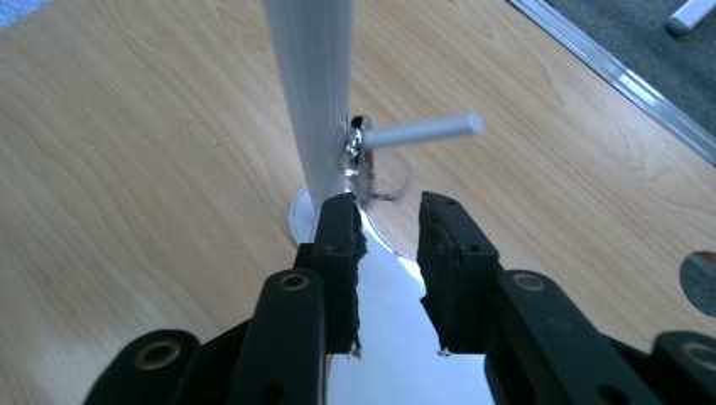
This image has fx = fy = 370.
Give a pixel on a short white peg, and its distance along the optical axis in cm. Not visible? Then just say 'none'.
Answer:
(423, 129), 13.1 centimetres
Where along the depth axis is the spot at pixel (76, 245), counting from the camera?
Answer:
26.7 centimetres
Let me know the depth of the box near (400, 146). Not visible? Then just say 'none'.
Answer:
none
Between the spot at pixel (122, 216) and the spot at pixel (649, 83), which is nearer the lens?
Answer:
the spot at pixel (122, 216)
